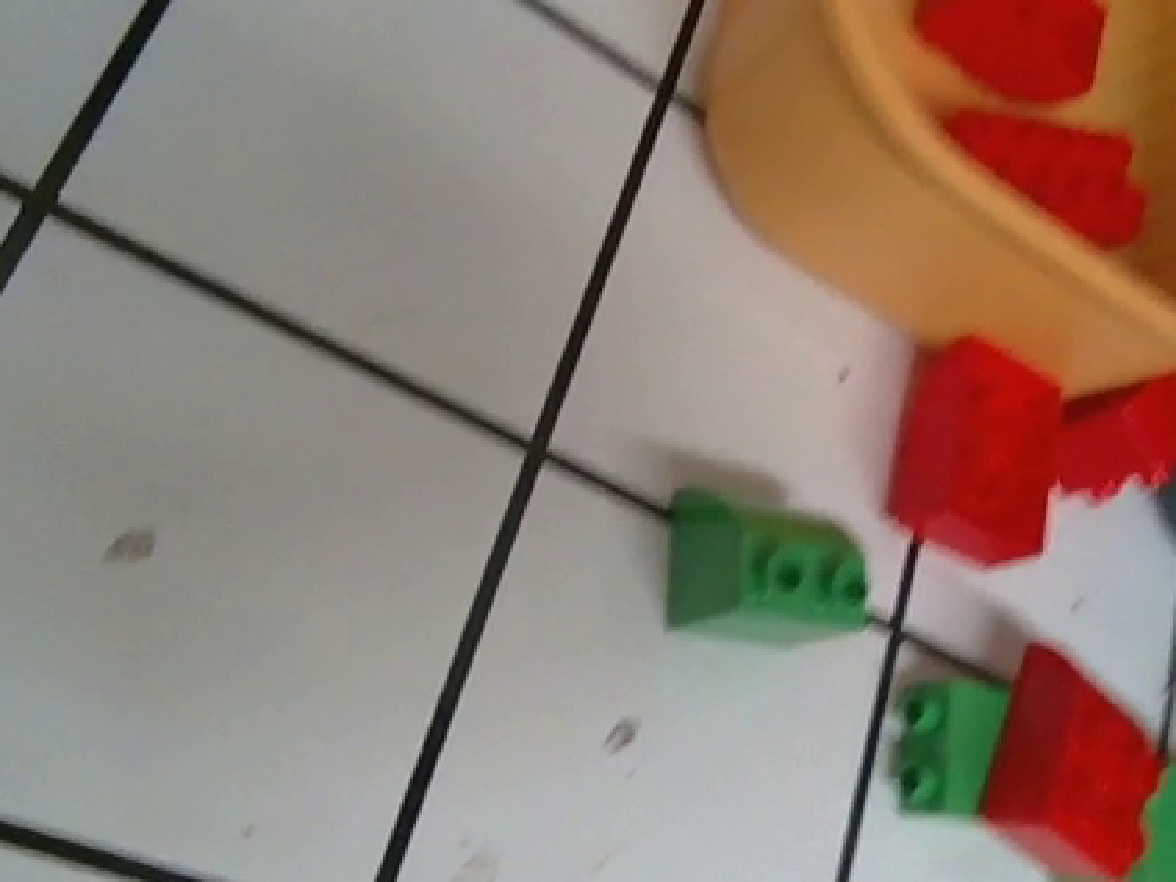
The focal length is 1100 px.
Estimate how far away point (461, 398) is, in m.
0.222
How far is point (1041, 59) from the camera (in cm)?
30.2
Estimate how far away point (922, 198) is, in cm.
22.2
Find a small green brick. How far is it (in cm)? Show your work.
Pixel: (955, 747)
Edge pixels: (941, 814), (957, 679)
Size in pixels = √((957 - 941)² + (814 - 679)²) = 136 px
Real size ≈ 3.1 cm
Distance from the camera = focal length × real size / size in pixels = 1100 × 3.1 / 136 = 25.1 cm
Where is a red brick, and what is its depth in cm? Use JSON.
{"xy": [1074, 764], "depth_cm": 24.0}
